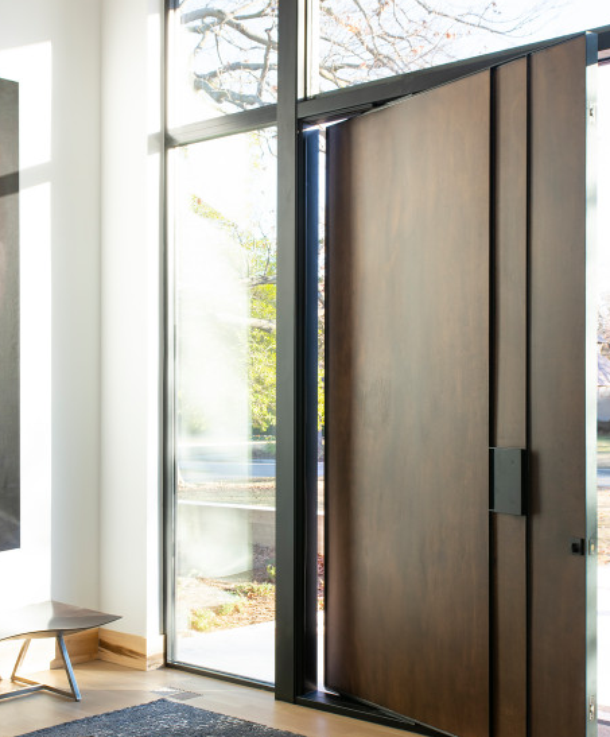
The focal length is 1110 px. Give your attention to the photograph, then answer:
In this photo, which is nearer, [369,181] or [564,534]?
[564,534]

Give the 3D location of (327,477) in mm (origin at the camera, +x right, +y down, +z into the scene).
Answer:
(85, 414, 4313)

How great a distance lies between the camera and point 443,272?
12.4 ft

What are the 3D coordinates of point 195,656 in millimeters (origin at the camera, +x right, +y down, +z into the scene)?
(-478, 1245, 4921)

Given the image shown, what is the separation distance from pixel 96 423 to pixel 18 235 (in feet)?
3.20

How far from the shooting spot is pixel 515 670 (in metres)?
3.51

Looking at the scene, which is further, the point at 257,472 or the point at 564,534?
the point at 257,472

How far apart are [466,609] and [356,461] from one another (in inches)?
28.8

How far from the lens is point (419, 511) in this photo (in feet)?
12.8

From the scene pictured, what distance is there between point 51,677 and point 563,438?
8.32 ft

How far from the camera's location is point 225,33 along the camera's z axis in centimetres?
474

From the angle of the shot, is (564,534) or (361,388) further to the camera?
(361,388)

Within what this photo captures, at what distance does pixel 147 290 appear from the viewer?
4.93 meters

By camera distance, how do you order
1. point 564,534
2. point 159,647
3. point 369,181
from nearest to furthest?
point 564,534 < point 369,181 < point 159,647

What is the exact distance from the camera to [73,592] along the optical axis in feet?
16.7

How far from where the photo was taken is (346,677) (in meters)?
4.25

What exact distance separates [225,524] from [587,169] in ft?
7.60

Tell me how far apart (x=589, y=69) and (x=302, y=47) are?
1.47 metres

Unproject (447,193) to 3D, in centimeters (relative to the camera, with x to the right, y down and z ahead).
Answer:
(48, -60, 375)

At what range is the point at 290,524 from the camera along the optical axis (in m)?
4.42

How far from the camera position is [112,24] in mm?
5054

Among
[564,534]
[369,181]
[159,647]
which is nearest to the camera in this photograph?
[564,534]

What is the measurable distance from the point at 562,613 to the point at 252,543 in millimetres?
1629
